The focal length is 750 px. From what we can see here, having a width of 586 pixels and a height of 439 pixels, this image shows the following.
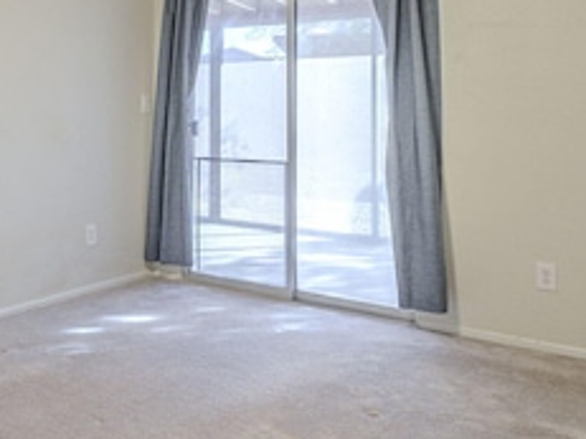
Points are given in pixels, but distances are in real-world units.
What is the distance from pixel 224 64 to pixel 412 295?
5.56 ft

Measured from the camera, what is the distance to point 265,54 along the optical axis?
14.6 feet

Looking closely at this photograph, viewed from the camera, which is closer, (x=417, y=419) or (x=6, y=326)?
(x=417, y=419)

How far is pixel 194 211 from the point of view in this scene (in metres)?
4.83

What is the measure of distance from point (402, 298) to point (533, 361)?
0.62 m

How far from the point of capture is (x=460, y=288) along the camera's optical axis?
162 inches

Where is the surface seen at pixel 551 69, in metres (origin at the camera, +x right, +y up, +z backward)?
(1.13, 0.71, -3.81)

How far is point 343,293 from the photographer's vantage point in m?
4.45

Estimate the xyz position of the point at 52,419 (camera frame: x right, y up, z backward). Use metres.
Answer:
(-0.85, -0.71, -2.65)

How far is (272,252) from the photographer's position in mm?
4615

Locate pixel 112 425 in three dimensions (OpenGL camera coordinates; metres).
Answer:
(-0.63, -0.71, -2.67)

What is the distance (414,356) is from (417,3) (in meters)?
1.68

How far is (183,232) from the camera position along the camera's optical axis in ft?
15.5

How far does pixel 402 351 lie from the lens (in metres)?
3.79

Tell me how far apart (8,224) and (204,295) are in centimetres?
127

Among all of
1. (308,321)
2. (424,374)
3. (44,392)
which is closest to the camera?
(44,392)

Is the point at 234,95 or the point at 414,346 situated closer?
the point at 414,346

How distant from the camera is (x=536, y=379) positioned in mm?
3583

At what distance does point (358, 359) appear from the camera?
3629 millimetres

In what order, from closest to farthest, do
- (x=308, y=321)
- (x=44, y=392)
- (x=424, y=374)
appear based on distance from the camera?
(x=44, y=392) → (x=424, y=374) → (x=308, y=321)

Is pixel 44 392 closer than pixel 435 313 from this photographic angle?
Yes

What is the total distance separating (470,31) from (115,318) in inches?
89.4

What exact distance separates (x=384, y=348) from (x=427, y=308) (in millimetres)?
391
